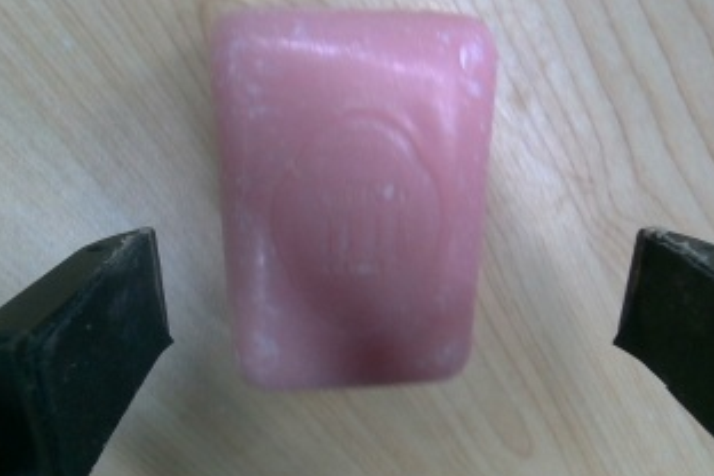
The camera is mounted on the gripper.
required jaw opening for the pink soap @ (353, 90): 1.8 inches
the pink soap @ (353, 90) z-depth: 3.2 inches
